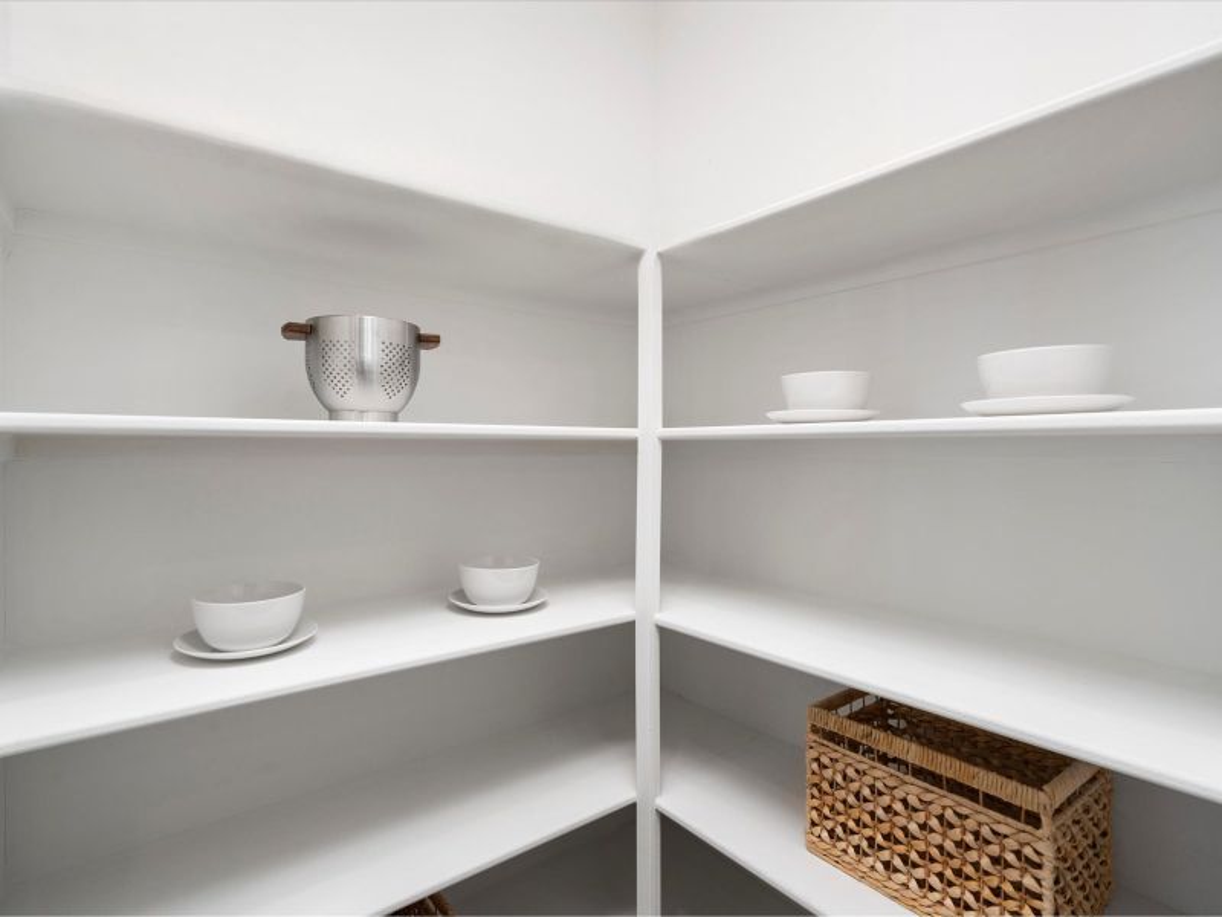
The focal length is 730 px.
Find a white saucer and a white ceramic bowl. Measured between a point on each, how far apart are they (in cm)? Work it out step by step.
White saucer: at (1047, 404), depth ~ 91.7 cm
White ceramic bowl: at (1047, 370), depth ~ 92.6 cm
Difference across the image ~ 4.4 cm
Depth difference = 92.6 - 91.7 = 0.9 cm
Straight-line distance = sqrt(difference across the image**2 + depth difference**2) = sqrt(4.4**2 + 0.9**2) = 4.5 cm
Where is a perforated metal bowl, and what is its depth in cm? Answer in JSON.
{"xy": [361, 362], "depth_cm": 117.0}
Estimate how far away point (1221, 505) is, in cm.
105.9
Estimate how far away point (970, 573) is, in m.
1.327
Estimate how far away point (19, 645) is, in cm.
118.3
